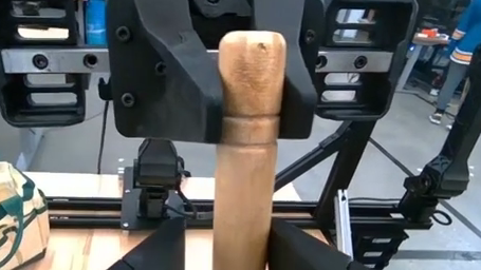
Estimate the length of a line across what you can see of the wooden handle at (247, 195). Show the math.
Physical span ≈ 1.5 cm
Opposite edges: (214, 194), (272, 196)
Apparent span = √((272 − 214)² + (196 − 194)²) = 58 px
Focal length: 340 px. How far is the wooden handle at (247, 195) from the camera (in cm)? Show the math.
Depth = focal length × physical span ÷ apparent span = 340 × 1.5 ÷ 58 = 8.8 cm
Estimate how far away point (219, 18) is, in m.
0.142
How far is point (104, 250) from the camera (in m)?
0.614
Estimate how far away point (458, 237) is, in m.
2.167
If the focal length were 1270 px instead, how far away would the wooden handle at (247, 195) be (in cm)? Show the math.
Depth = focal length × physical span ÷ apparent span = 1270 × 1.5 ÷ 58 = 32.8 cm
